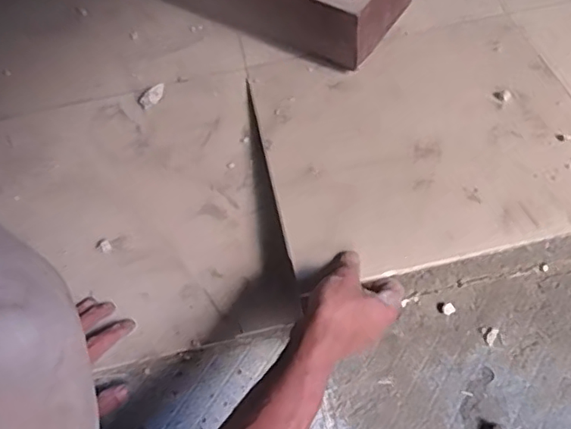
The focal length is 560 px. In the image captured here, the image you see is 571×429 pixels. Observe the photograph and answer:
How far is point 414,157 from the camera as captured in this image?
26.68 inches

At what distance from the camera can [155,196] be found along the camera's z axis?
0.727 meters

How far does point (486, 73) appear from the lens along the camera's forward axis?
29.57 inches

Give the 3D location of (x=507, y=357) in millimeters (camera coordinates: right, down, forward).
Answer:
(239, 154, 587)

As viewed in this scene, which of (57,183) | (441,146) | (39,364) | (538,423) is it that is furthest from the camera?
(57,183)

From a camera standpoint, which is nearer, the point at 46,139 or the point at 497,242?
the point at 497,242

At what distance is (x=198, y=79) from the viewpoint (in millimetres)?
826

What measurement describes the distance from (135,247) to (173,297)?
3.38 inches

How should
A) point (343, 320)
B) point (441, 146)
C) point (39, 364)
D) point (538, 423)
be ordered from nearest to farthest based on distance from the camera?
point (39, 364), point (343, 320), point (538, 423), point (441, 146)

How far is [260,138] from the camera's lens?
28.77 inches

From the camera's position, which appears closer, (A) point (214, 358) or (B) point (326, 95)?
(A) point (214, 358)

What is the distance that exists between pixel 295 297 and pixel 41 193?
363 millimetres

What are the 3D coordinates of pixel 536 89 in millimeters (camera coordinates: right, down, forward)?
(327, -163, 722)

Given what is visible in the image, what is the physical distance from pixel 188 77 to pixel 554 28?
0.532m

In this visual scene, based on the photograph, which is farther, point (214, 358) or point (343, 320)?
point (214, 358)

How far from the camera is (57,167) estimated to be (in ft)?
2.511

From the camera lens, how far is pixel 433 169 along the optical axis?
66.2 centimetres

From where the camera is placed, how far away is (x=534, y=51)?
78.2 cm

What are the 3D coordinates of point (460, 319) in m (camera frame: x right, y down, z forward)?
(0.196, 0.117, 0.615)

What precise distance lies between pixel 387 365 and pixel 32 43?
0.722m

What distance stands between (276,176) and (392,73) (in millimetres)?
234

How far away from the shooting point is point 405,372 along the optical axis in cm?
59.3

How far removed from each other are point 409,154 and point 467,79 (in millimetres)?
157
